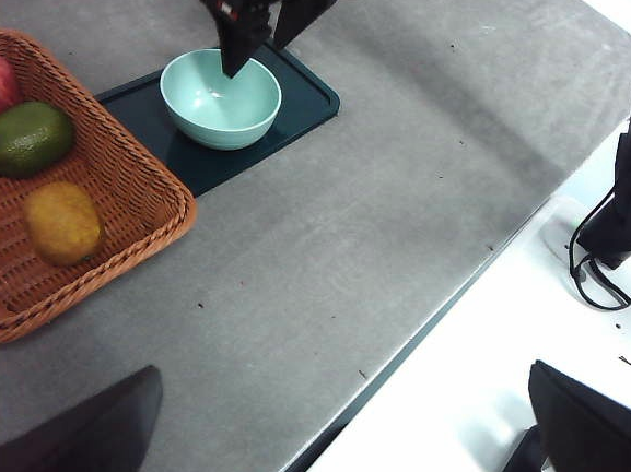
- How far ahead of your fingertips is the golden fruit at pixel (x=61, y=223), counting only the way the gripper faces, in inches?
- 10.8 in
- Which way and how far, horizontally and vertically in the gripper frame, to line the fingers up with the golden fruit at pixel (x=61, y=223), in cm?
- 22.7 cm to the left and 4.2 cm down
